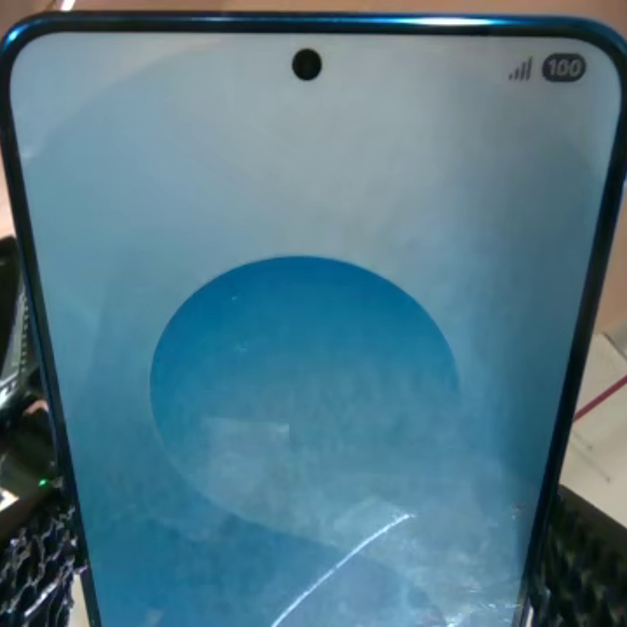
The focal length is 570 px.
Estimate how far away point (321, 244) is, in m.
0.072
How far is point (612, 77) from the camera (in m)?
0.063
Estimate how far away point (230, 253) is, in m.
0.072
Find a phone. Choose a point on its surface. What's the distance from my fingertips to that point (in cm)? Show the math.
Where the fingertips would meet: at (301, 514), depth ≈ 9.5 cm
Phone: at (316, 185), depth ≈ 6.9 cm
Forward = object depth - fingertip depth = 6.9 - 9.5 = -2.6 cm
Right of the fingertips ≈ 0.2 cm
Down from the fingertips ≈ -4.9 cm
Distance = sqrt(forward^2 + right^2 + down^2) = sqrt((-2.6)^2 + 0.2^2 + (-4.9)^2) = 5.6 cm
